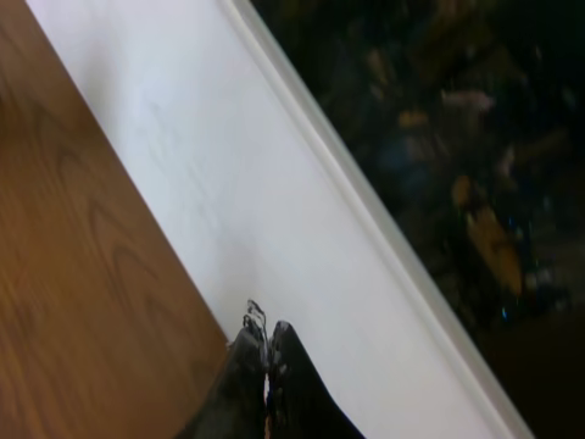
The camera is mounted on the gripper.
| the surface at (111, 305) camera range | 0.61 m |
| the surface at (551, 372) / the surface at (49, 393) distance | 0.79 m |
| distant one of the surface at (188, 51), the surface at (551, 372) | The surface at (551, 372) |
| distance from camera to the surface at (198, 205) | 0.70 m |
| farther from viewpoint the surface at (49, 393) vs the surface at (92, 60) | The surface at (92, 60) |
